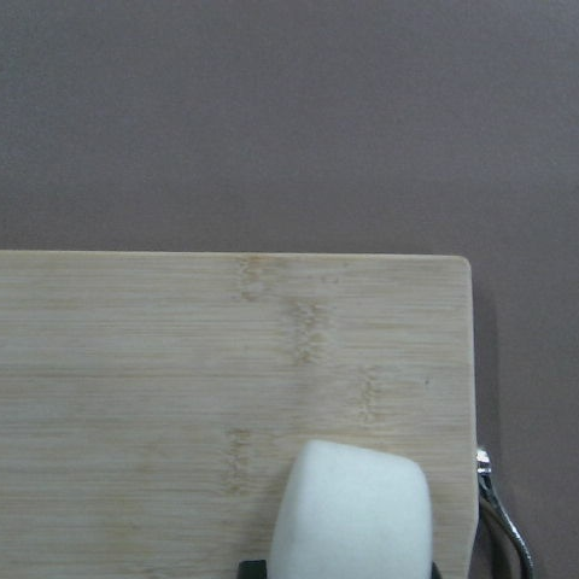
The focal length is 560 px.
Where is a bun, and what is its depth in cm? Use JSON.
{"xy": [348, 512], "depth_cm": 13.5}
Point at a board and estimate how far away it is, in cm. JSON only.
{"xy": [153, 385], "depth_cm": 16.7}
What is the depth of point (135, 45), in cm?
19.7
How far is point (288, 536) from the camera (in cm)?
13.6
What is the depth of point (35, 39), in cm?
19.6
